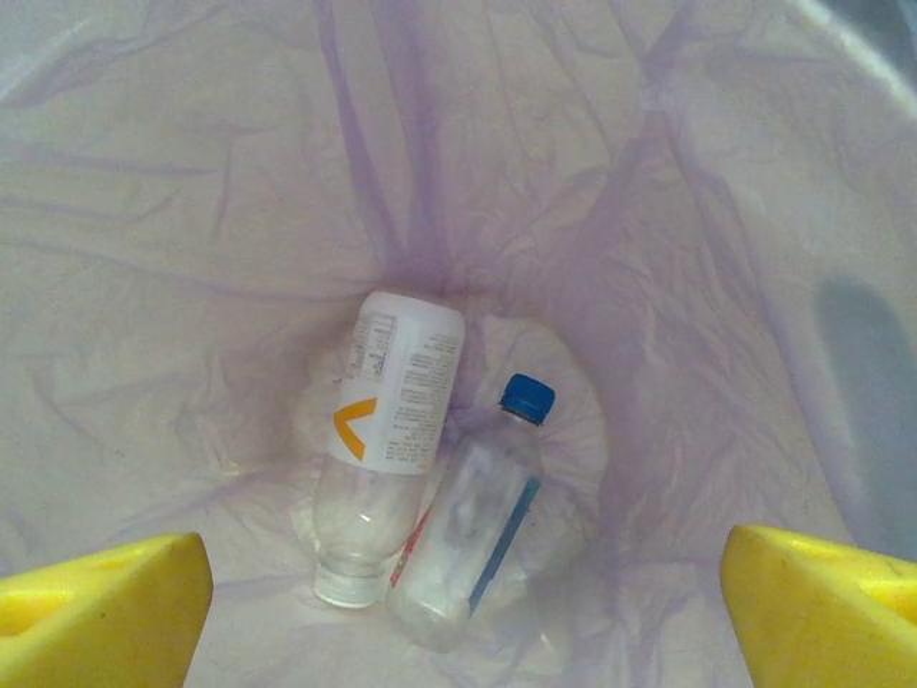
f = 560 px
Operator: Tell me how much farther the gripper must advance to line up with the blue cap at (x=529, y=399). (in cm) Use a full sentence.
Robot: Measured along the approach axis, the fingertips are short of the blue cap at (x=529, y=399) by 22.5 centimetres.
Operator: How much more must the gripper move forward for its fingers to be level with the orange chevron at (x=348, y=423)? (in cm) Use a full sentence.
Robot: The forward offset of the orange chevron at (x=348, y=423) from the gripper's fingertips along the gripper's pointing direction is 20.3 centimetres.
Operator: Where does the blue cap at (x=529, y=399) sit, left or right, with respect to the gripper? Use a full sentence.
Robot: The side of the gripper that the blue cap at (x=529, y=399) is on is the right.
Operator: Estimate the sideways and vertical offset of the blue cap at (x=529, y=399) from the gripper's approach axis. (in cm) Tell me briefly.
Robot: Shift 4.2 centimetres to the right and 10.3 centimetres down.
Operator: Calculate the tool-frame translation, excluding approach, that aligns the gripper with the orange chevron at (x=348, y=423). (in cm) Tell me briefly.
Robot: It's 6.5 centimetres to the left and 10.7 centimetres down.
